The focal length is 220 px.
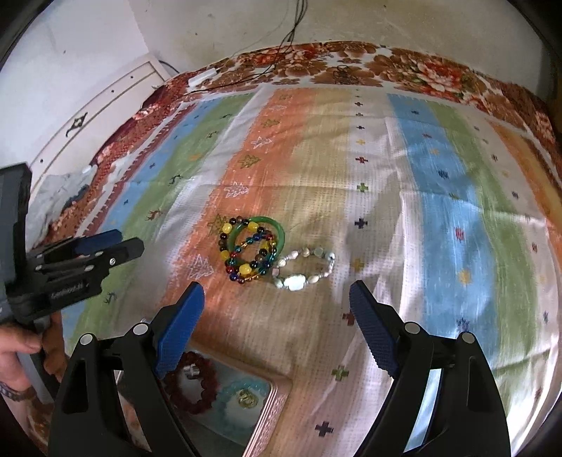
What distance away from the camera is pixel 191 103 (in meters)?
0.647

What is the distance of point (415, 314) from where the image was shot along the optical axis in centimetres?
17.9

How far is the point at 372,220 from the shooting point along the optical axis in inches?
9.84

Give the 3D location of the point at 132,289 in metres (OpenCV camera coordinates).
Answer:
(-0.218, 0.087, 0.255)

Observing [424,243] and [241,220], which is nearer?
[424,243]

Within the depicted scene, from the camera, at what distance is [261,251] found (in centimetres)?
25.0

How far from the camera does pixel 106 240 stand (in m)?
0.175

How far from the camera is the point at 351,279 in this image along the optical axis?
0.217 meters

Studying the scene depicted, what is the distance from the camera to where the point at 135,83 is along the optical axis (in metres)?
0.744

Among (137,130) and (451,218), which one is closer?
(451,218)

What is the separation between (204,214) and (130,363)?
0.283 metres

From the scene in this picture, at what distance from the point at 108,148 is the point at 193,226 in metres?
0.713

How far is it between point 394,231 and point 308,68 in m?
0.688

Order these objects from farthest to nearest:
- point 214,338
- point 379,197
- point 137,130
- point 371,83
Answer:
point 137,130, point 371,83, point 379,197, point 214,338

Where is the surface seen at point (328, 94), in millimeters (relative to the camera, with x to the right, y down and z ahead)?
(128, -358, 477)

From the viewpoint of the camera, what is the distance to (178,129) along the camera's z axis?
535mm

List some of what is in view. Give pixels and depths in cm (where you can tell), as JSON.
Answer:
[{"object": "pale bracelet", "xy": [304, 269]}, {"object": "dark red bracelet", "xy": [191, 383]}, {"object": "tin", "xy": [272, 411], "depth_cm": 11.6}]

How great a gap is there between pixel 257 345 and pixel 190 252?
0.156 metres
